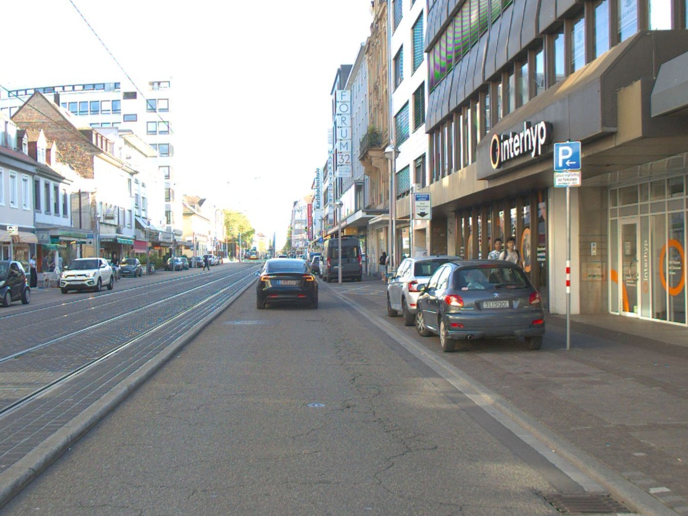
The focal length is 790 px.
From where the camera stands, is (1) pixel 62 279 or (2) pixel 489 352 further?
(1) pixel 62 279

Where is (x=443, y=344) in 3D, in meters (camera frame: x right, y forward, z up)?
(1.63, 13.02, -1.34)

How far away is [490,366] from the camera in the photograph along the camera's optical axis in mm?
11186

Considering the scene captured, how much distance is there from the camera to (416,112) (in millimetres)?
39686

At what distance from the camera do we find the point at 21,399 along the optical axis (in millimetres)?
8172

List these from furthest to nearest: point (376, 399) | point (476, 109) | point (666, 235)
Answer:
point (476, 109)
point (666, 235)
point (376, 399)

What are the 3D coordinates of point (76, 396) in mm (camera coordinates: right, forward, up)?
(-2831, 8232, -1396)

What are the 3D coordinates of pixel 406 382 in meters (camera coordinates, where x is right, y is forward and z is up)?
(0.78, 9.99, -1.49)

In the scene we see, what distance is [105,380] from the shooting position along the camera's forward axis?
933cm

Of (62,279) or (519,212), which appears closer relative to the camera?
(519,212)

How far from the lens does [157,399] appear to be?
8530mm

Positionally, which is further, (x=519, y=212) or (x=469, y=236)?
(x=469, y=236)

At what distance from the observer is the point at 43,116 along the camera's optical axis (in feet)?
227

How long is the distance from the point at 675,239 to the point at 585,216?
3.22 m

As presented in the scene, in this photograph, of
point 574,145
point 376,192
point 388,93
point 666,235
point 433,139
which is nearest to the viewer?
point 574,145

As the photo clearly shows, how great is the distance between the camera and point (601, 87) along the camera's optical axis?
11986mm

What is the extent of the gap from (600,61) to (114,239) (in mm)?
61941

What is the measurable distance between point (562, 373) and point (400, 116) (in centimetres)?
3494

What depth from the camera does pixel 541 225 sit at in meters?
20.9

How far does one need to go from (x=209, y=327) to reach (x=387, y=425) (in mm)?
10198

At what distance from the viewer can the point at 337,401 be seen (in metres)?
8.54

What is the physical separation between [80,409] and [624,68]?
9081mm

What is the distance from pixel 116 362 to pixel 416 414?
4.93m
